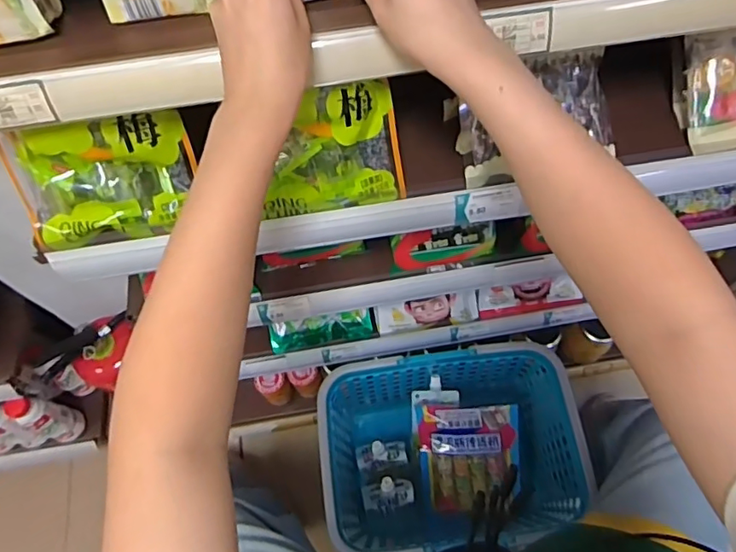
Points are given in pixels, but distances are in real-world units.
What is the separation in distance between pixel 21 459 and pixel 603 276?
124.0 cm

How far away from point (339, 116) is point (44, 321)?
29.86 inches

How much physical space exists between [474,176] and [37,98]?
38.6 centimetres

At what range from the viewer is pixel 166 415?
1.072 ft

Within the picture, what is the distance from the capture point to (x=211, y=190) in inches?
14.45

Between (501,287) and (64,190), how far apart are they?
0.665 meters

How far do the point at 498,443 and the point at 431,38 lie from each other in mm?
725

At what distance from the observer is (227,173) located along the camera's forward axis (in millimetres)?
368

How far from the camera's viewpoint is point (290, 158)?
51.4cm

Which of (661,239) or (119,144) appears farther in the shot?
(119,144)

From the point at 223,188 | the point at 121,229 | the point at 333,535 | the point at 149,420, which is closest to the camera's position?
the point at 149,420

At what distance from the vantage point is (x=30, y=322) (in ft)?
3.147

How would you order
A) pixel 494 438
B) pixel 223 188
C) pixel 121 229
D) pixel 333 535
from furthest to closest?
pixel 494 438 → pixel 333 535 → pixel 121 229 → pixel 223 188

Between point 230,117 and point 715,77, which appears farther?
point 715,77

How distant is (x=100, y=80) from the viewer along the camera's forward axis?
43.4 cm

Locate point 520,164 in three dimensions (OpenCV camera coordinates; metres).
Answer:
(0.106, -0.078, 0.382)

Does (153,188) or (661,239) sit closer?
(661,239)

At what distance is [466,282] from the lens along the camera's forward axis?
0.892 m

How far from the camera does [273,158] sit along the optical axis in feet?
1.258

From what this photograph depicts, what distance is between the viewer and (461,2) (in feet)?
1.234

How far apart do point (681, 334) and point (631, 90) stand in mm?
417

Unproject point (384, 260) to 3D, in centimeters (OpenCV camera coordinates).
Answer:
(2.3, -2.1, 75.1)

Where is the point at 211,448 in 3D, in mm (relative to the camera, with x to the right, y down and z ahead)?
(-94, 104, 336)
